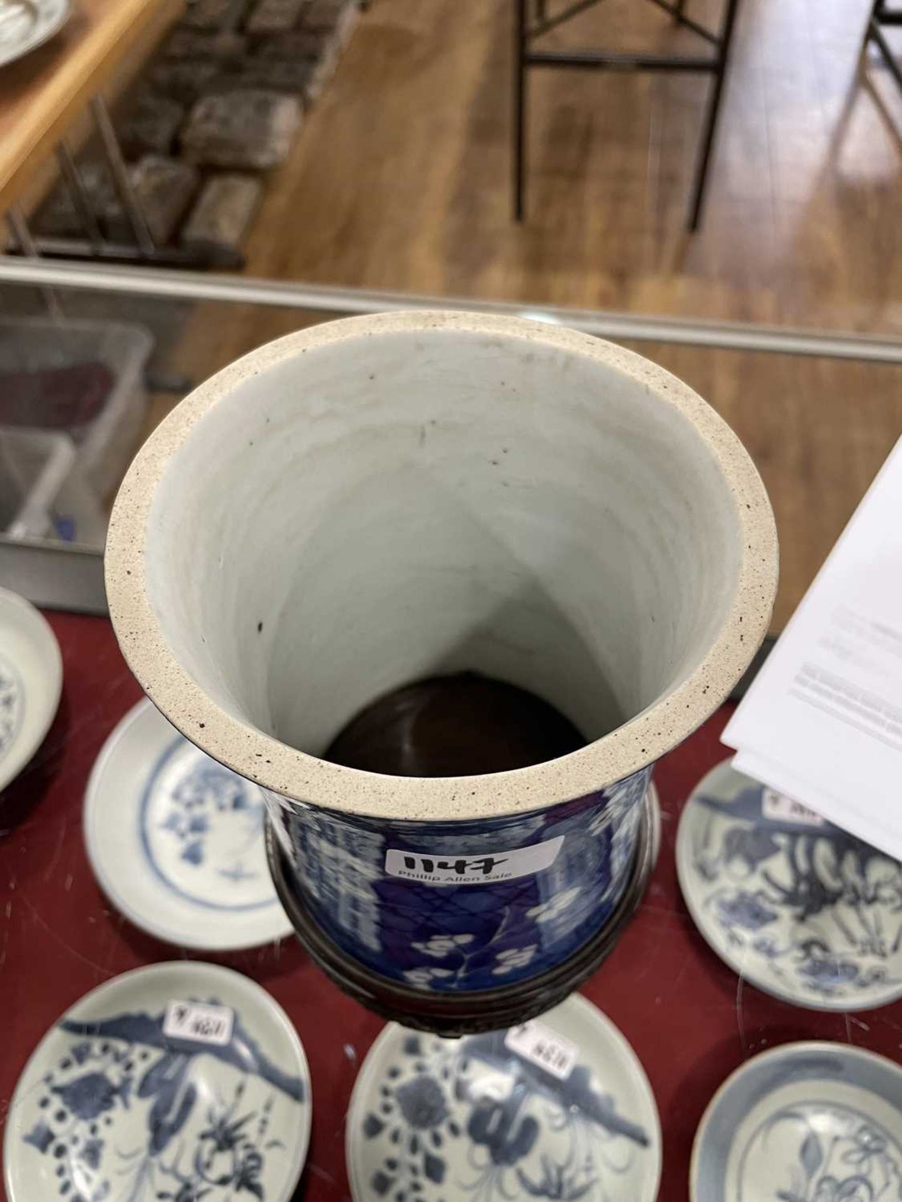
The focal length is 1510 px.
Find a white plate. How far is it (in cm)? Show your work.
Pixel: (178, 839)
Endpoints: (113, 731), (243, 945)
Span in pixels = sqrt((243 - 113)**2 + (945 - 731)**2) = 250 px
Real span ~ 8.2 cm
Depth = focal length * real span / span in pixels = 1510 * 8.2 / 250 = 49.5 cm
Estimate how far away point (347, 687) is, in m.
0.448
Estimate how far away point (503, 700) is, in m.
0.467
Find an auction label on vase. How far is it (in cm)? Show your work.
Pixel: (471, 864)
Endpoints: (386, 871), (556, 857)
Span in pixels = sqrt((556 - 386)**2 + (871 - 857)**2) = 171 px
Real span ~ 3.6 cm
Depth = focal length * real span / span in pixels = 1510 * 3.6 / 171 = 31.8 cm
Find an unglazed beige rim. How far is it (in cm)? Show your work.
Pixel: (438, 792)
Endpoints: (111, 615), (770, 600)
Span in pixels = sqrt((770 - 111)**2 + (615 - 600)**2) = 659 px
Real span ~ 13.4 cm
Depth = focal length * real span / span in pixels = 1510 * 13.4 / 659 = 30.7 cm
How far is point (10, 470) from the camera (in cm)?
68.2
